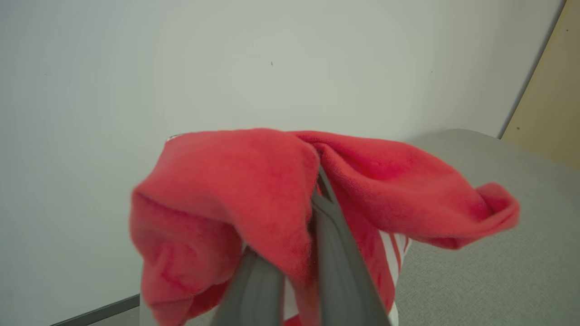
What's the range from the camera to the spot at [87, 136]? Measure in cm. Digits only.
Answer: 34.9
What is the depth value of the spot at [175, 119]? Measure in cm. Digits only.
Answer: 39.0
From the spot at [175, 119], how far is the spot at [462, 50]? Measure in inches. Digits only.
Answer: 27.7
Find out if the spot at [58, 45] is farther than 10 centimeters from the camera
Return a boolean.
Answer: true
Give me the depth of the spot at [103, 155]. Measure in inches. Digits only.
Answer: 14.7
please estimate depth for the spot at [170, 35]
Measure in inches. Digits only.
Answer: 12.6
